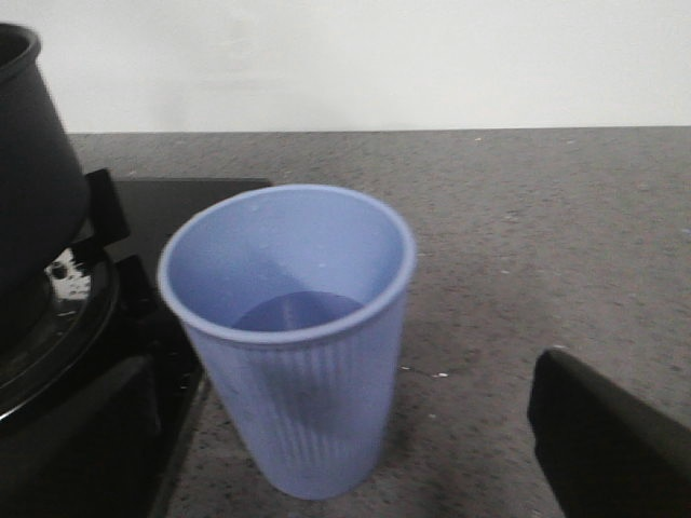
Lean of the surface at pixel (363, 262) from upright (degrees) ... 11
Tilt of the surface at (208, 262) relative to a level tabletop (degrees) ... 72
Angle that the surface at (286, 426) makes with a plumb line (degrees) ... 7
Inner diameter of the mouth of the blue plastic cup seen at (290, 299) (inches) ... 3.0
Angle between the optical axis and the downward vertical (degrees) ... 52
